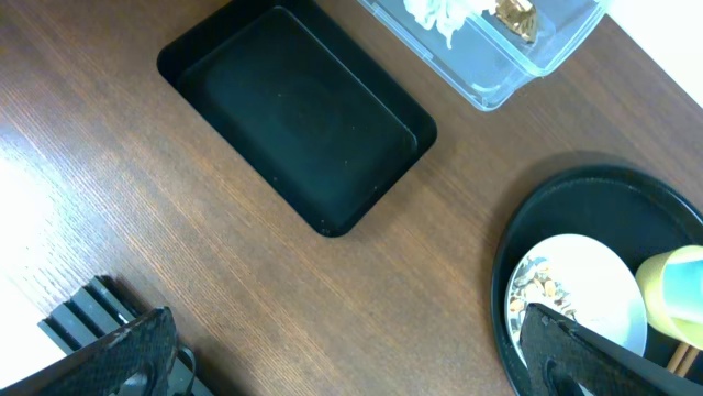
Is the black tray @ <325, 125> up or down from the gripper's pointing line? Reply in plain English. It's down in the gripper's frame.
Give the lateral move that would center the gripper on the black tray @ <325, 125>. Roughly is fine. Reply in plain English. That's 3 cm left.
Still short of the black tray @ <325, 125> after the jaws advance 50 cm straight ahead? No
